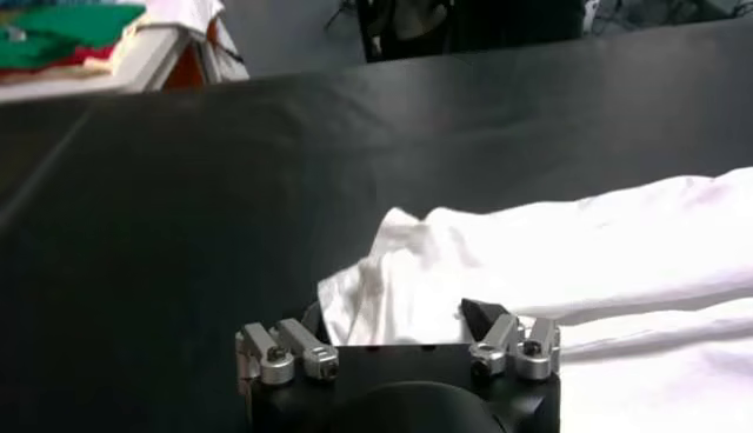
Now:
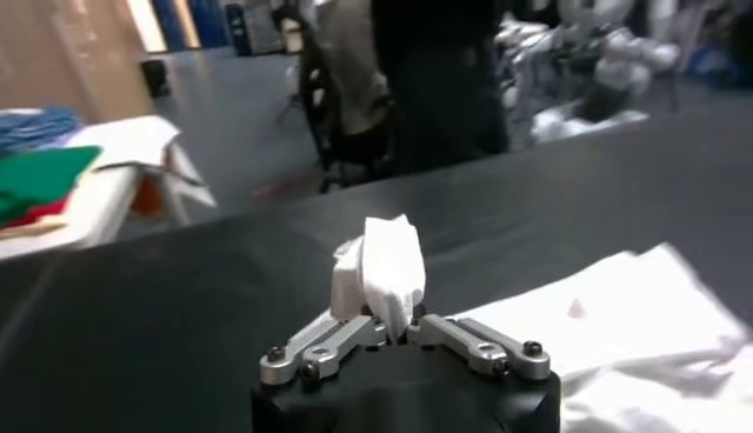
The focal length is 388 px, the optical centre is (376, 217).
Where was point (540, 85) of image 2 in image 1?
[623, 9]
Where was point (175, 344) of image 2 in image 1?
[208, 181]
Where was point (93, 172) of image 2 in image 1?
[138, 29]
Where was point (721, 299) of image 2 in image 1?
out of view
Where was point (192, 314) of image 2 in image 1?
[226, 158]
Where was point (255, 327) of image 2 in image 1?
[289, 175]
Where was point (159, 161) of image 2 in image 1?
[202, 29]
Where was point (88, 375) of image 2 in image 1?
[124, 199]
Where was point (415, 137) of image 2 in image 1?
[475, 41]
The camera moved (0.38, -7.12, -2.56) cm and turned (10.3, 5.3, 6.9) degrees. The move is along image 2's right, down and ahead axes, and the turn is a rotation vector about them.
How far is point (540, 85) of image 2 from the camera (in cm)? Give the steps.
Same point in image 1: (623, 9)
Lens distortion: small
With the camera's turn undone = (623, 9) rotated by (-10.3, -5.3, -6.9) degrees = (540, 77)
Shift in y = 77 − 85 = -8 px, too small to triangulate
Estimated depth ≈ 337.4 cm
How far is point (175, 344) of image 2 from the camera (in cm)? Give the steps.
Same point in image 1: (208, 181)
Lens distortion: small
With the camera's turn undone = (208, 181) rotated by (-10.3, -5.3, -6.9) degrees = (164, 275)
Shift in y = 275 − 344 = -69 px
Pixels from centre = 275 − 217 = 58 px
Depth = (focal length × move down − pixels from centre × move ahead) ÷ shift = (388 × (-7.12) − 58 × (-2.56)) ÷ (-69) = (-2762.56 − (-148.48)) ÷ (-69) = -2614.08 ÷ (-69) = 37.9 cm
